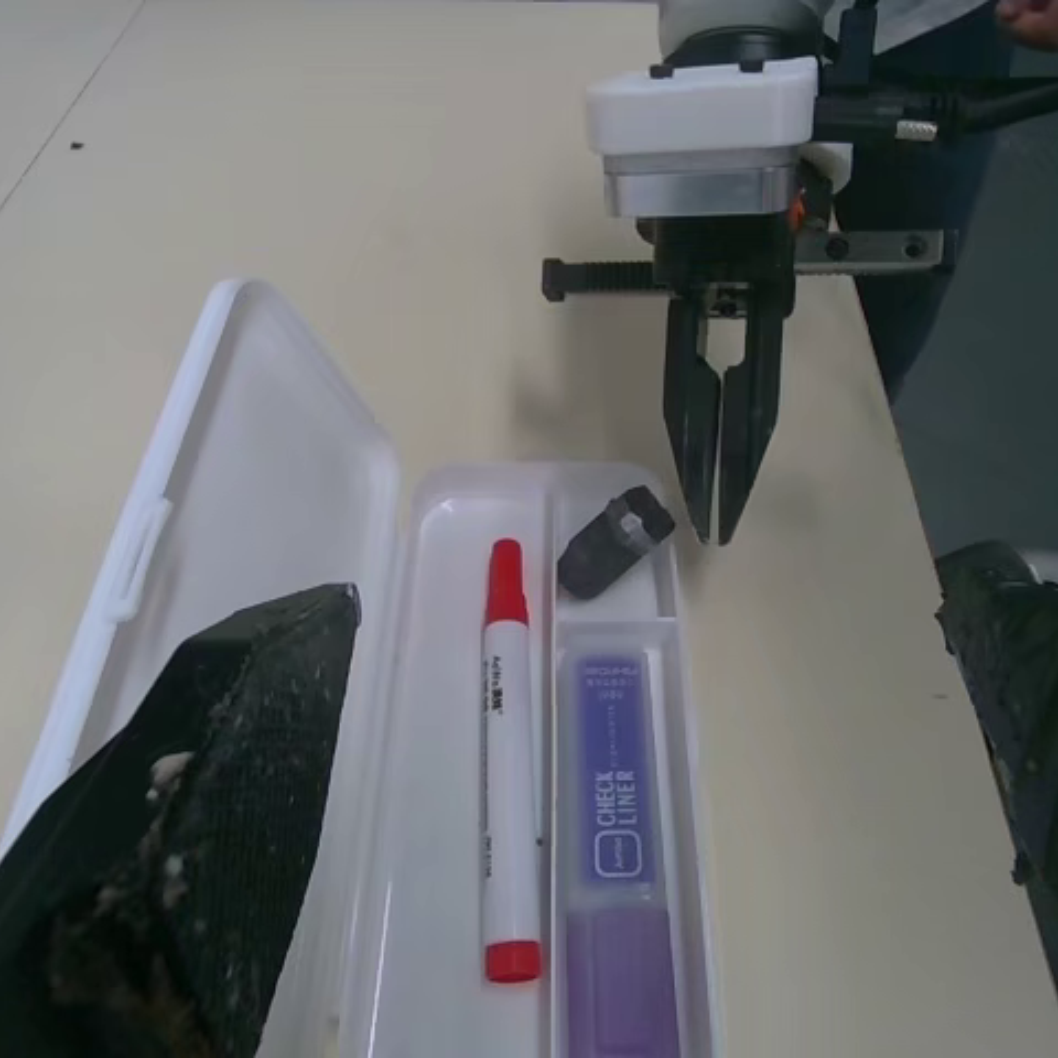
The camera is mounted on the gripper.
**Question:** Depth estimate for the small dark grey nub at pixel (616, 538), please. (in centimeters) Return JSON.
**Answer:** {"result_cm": 27.4}

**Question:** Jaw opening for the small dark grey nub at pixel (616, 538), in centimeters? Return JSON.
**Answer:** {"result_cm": 1.9}

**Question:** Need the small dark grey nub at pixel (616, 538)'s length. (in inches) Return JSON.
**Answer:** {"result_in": 1.6}

